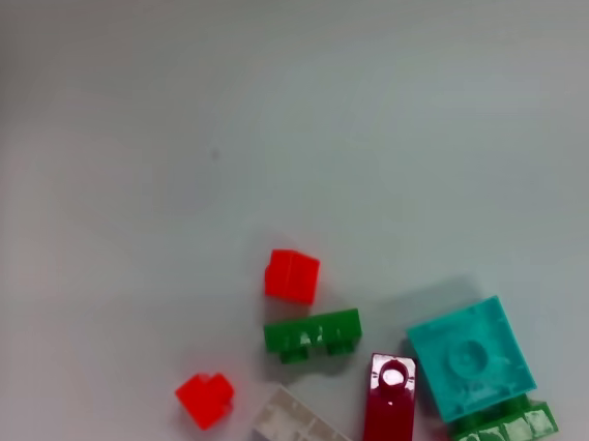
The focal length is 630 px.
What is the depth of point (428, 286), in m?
0.22
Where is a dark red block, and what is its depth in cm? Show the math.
Pixel: (389, 404)
Opposite edges: (364, 424), (412, 429)
Size in pixels = sqrt((412 - 364)**2 + (429 - 424)**2) = 48 px
Physical size ~ 1.5 cm
Depth = focal length * physical size / size in pixels = 630 * 1.5 / 48 = 19.7 cm
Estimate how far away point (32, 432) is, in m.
0.21
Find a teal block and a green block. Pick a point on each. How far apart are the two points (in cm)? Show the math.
Teal block: pixel (474, 368), depth ~ 20.4 cm
Green block: pixel (334, 331), depth ~ 20.3 cm
Difference across the image ~ 4.6 cm
Depth difference = 20.4 - 20.3 = 0.1 cm
Straight-line distance = sqrt(difference across the image**2 + depth difference**2) = sqrt(4.6**2 + 0.1**2) = 4.6 cm
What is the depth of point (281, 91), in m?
0.23
